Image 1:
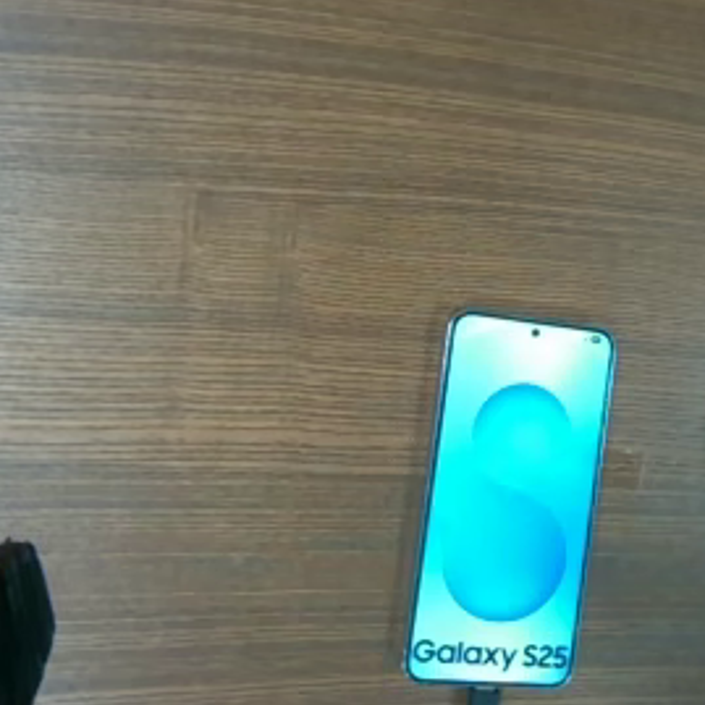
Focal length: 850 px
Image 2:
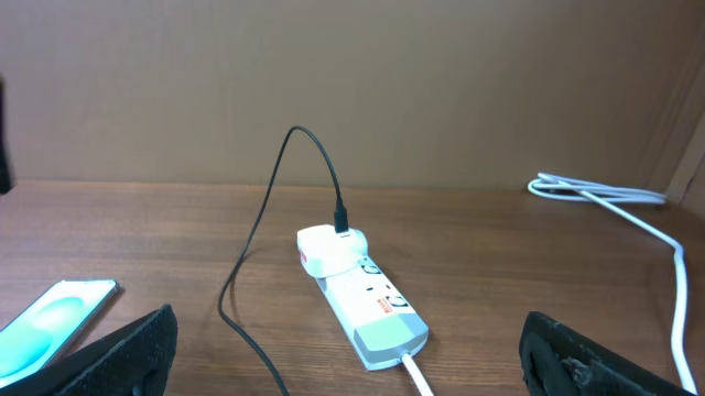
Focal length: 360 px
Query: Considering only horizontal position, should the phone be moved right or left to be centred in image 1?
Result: Left
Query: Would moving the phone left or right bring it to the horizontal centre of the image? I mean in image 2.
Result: Right
